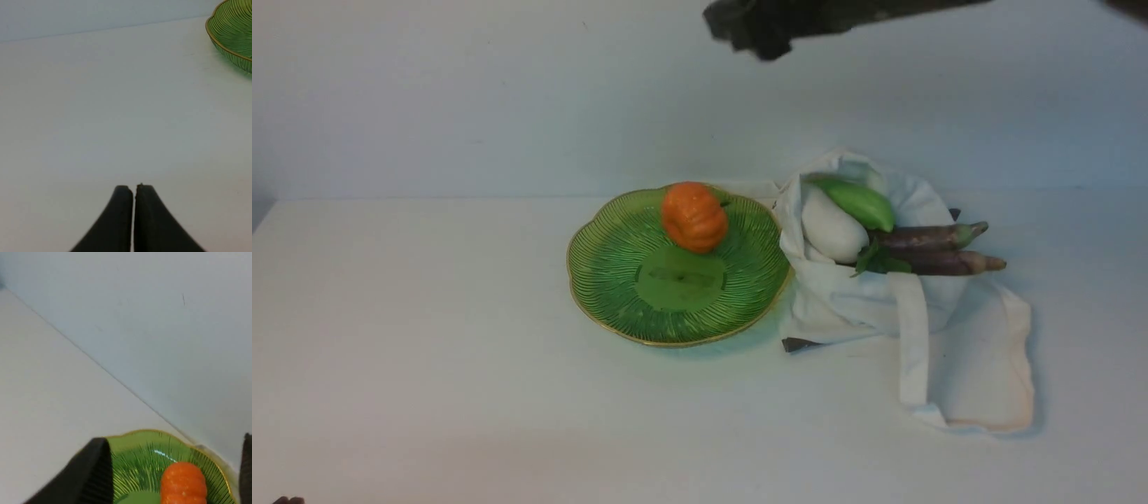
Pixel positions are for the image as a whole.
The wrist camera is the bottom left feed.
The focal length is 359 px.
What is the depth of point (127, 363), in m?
0.507
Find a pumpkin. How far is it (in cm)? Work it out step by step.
Location: (183, 483)
Edges: (161, 483), (205, 483)
Span in the image = 205 − 161 = 44 px
Actual span ≈ 5.3 cm
Distance from the camera = focal length × actual span / span in the image = 359 × 5.3 / 44 = 43.2 cm
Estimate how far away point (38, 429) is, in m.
0.492
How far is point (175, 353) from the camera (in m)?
0.412
